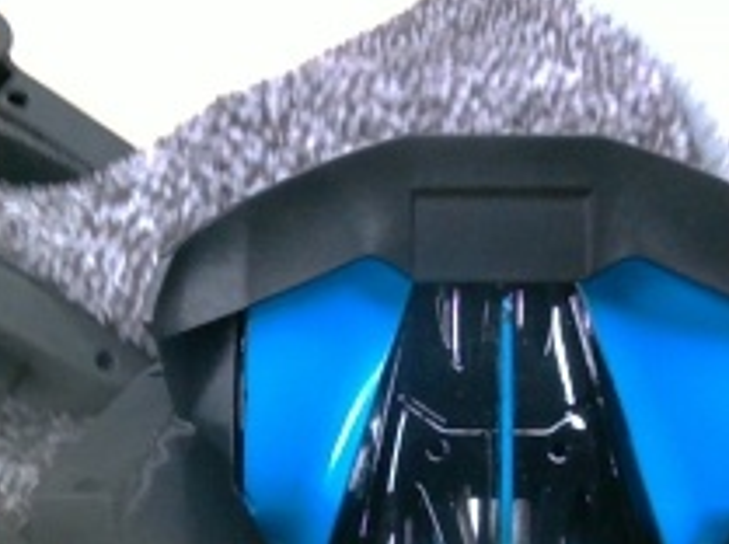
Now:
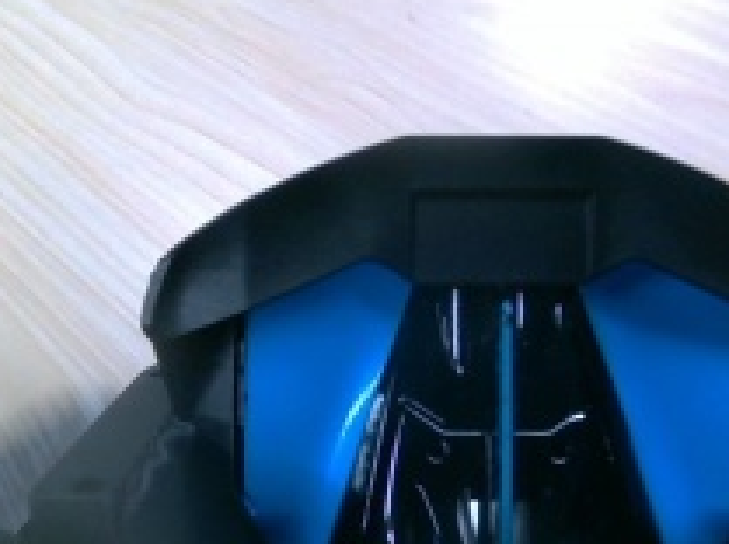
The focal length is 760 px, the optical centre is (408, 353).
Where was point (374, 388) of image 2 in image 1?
moved
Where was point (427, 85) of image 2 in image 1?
[713, 14]
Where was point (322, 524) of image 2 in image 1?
moved
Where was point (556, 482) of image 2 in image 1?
moved
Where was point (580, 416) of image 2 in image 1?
moved
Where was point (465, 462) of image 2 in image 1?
moved
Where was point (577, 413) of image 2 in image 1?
moved
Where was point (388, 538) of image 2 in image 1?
moved
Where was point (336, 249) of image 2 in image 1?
moved
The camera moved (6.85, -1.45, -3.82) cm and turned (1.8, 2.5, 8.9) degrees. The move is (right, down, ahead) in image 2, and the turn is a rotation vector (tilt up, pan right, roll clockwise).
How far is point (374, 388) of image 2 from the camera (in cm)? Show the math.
In image 1: it moved, so can't triangulate
Estimated depth ≈ 7.6 cm
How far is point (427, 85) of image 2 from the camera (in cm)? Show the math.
In image 1: (713, 14)
Lens distortion: small
Corrected for the turn = (713, 14) rotated by (-1.8, -2.5, -8.9) degrees = (619, 8)
Shift in x = 619 − 427 = 192 px
Pixels from centre = 619 − 408 = 211 px
Depth = (focal length × move right − pixels from centre × move ahead) / shift = (760 × 6.85 − 211 × (-3.82)) / 192 = (5206 − (-806.02)) / 192 = 6012.02 / 192 = 31.3 cm
